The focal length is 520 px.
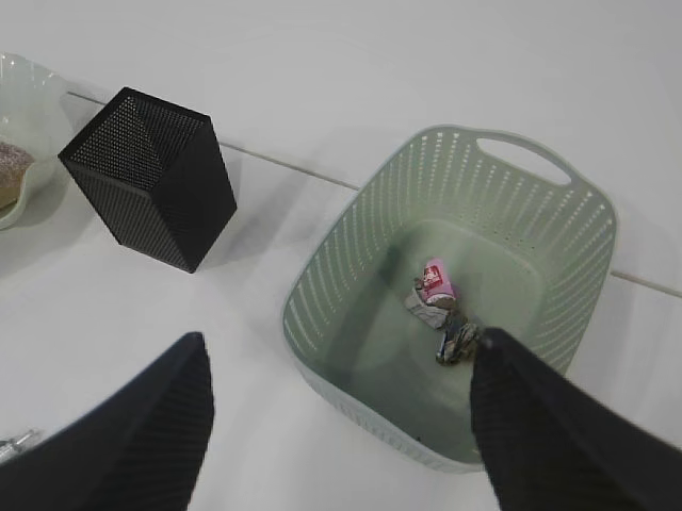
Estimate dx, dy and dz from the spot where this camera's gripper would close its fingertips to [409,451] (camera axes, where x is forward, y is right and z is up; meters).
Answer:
(0.173, 0.038, -0.096)

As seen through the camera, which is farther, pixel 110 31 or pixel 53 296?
pixel 110 31

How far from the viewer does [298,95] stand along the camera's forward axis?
1.711 feet

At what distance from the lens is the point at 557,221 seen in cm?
37.9

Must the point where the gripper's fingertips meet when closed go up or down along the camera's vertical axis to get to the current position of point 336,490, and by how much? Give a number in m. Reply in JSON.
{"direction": "down", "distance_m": 0.134}

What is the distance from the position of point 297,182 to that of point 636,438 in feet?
1.327

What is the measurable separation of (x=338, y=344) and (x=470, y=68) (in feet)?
1.063

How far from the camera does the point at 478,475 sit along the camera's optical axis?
1.089 ft

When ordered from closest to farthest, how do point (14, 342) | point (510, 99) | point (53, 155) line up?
1. point (14, 342)
2. point (53, 155)
3. point (510, 99)

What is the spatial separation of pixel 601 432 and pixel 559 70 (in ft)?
1.732

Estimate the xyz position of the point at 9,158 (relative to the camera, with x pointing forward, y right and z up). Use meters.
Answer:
(0.426, -0.270, 0.062)

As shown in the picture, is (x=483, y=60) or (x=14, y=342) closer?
(x=14, y=342)

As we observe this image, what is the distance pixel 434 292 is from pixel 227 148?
240 millimetres

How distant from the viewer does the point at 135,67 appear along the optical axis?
0.546 m

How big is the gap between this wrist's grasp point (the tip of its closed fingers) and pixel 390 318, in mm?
273

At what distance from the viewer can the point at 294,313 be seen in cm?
31.7

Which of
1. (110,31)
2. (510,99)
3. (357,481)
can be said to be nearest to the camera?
(357,481)

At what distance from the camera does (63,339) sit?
1.265ft

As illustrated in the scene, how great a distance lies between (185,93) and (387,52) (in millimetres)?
211

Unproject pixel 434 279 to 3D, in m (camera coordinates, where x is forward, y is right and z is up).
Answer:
(0.368, 0.064, -0.031)

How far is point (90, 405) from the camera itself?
359 millimetres

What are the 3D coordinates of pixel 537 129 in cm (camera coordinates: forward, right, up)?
(49.2, 18.2, 9.9)

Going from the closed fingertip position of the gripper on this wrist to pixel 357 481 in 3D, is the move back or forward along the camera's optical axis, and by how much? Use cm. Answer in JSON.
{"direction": "forward", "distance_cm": 20.9}

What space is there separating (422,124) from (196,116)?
224 mm

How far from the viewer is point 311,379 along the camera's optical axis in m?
0.281

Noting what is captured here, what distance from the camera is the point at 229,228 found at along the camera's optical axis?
438 mm

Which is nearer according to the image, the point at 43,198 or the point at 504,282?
the point at 504,282
